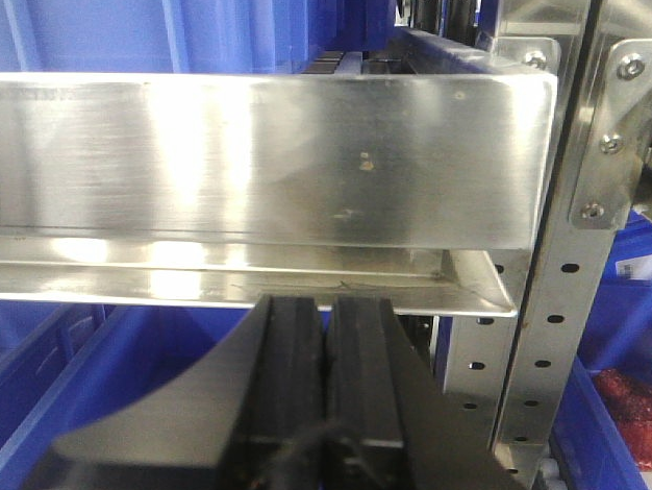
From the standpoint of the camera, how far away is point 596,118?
0.317 meters

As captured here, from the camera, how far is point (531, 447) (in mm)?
478

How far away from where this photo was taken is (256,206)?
0.707ft

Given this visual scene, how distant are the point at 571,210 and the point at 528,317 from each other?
0.304 ft

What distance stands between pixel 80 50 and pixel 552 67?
257 millimetres

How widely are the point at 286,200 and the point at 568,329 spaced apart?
283 millimetres

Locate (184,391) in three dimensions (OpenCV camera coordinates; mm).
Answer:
(-20, 21, 75)

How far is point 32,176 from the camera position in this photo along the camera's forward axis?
8.90 inches

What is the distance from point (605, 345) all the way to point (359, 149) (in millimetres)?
854

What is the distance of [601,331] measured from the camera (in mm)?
885

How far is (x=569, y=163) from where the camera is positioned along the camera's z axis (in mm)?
338

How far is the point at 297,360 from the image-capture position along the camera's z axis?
0.091 metres

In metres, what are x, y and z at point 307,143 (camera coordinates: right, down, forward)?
(-0.007, -0.040, 0.199)

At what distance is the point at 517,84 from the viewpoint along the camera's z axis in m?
0.191

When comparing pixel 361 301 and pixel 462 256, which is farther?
pixel 462 256

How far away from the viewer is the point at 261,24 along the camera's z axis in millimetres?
238

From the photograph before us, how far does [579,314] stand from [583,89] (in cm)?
17.2

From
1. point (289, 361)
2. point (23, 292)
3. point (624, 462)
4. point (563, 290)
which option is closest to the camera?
point (289, 361)

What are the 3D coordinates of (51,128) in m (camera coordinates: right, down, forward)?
(-0.121, -0.051, 0.224)

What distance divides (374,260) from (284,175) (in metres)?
0.076

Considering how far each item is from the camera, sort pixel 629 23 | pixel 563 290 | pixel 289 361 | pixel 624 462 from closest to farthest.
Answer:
pixel 289 361, pixel 629 23, pixel 563 290, pixel 624 462

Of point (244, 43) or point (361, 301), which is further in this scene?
point (244, 43)
